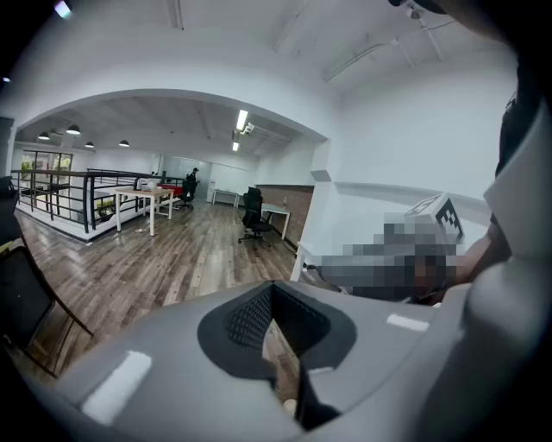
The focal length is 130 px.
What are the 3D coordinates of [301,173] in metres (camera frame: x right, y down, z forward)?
(0.643, -1.043, 2.834)

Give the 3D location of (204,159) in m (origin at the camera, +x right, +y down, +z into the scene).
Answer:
(-2.949, -2.585, 4.987)

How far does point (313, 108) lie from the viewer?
1.550 meters

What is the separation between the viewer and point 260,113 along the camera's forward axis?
59.10 inches

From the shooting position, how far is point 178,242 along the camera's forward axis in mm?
1938

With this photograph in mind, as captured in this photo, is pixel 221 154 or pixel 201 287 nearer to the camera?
pixel 201 287

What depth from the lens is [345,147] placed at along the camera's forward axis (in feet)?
5.493

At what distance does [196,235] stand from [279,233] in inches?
84.18

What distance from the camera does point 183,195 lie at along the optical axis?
3711 millimetres

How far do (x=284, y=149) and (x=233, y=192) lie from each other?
9.896 ft

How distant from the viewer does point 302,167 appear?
283.3cm

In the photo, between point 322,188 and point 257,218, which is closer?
point 322,188

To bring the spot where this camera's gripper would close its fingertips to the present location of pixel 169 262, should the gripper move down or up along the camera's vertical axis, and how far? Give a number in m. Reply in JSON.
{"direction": "down", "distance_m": 0.516}

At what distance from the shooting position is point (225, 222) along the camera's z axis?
3.656m

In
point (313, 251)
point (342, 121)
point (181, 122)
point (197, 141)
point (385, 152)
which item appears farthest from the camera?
point (197, 141)

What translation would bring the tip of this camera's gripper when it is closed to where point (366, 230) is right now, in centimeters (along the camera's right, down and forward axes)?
(116.6, 8.7, 133.1)

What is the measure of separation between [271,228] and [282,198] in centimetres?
142.2

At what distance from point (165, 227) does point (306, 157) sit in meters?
3.434

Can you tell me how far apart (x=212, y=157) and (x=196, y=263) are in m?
5.063

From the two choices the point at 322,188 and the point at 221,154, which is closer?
the point at 322,188

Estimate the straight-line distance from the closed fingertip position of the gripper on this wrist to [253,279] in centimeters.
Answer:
166.6

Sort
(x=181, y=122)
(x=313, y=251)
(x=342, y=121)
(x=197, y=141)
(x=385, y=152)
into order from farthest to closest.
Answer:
1. (x=197, y=141)
2. (x=181, y=122)
3. (x=342, y=121)
4. (x=385, y=152)
5. (x=313, y=251)

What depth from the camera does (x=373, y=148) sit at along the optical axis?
124.7 centimetres

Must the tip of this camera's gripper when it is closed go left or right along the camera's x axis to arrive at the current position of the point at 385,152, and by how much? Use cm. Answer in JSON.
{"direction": "right", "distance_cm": 126.8}

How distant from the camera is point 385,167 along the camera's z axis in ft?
3.696

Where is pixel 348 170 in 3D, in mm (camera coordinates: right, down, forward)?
(1047, -678, 1617)

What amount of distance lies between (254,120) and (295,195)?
2621 millimetres
